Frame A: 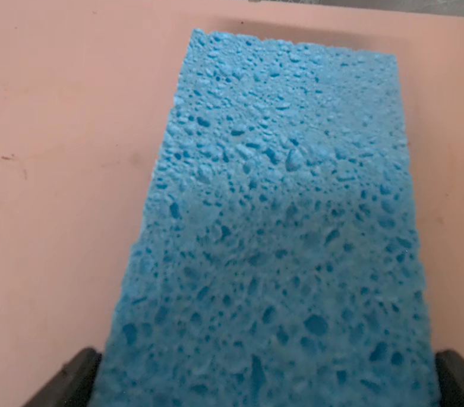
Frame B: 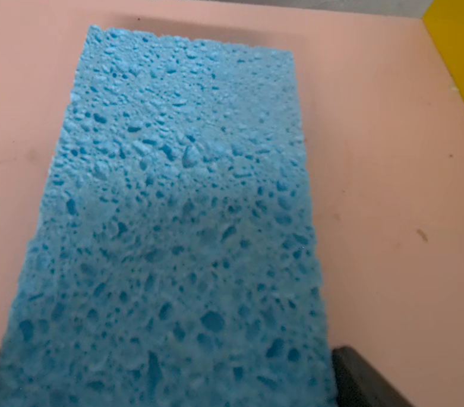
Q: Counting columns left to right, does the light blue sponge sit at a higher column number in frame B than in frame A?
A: no
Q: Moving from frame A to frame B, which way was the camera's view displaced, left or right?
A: right
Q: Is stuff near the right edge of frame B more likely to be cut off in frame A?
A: yes
